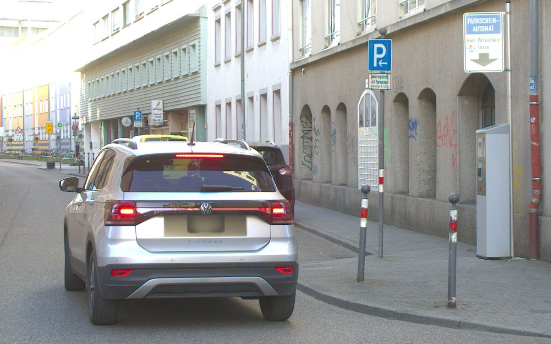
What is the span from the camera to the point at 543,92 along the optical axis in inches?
606

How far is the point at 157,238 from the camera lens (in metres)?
9.92

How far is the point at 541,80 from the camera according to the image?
15.5 metres

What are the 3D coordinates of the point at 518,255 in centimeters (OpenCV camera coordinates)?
(302, 103, 1553)

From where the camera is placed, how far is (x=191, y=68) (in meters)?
52.2

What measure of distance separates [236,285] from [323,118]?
22.4m

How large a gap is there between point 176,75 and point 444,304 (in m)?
44.8

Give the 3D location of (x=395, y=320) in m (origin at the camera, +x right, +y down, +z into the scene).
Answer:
(1.06, 1.30, 11.03)

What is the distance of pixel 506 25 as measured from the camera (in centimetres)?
1572

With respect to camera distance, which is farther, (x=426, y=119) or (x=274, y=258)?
(x=426, y=119)

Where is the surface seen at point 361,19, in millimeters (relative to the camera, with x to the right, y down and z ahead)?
(1785, -3147, 25963)

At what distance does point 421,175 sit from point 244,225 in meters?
11.7

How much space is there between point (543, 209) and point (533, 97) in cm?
157

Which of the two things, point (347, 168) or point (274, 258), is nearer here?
point (274, 258)

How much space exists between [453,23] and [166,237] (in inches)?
418

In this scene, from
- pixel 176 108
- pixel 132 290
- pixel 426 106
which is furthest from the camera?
pixel 176 108

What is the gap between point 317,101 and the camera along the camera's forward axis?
3143 cm

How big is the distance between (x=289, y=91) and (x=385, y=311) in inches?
965

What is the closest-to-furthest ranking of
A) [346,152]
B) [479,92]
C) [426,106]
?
1. [479,92]
2. [426,106]
3. [346,152]

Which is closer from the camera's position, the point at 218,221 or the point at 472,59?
the point at 218,221

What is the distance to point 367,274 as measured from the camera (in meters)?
14.1

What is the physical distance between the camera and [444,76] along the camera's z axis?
20.0 metres

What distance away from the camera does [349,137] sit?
27.7m
